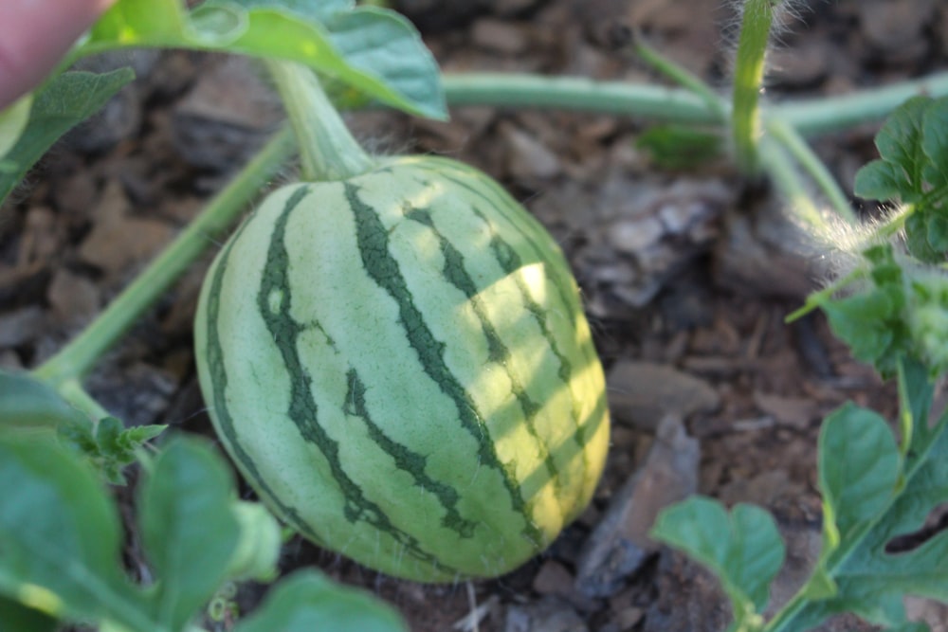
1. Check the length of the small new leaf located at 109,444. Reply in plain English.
I'd put the small new leaf located at 109,444 at 17 mm.
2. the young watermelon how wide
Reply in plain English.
I'd say 72 mm.
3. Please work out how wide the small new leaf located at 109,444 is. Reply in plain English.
Roughly 11 mm.
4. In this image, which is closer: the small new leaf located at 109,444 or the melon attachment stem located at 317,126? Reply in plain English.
The small new leaf is in front.
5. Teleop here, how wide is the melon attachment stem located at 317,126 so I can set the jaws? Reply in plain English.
Probably around 10 mm.
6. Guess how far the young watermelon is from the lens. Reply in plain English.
The camera is 258 mm from the young watermelon.
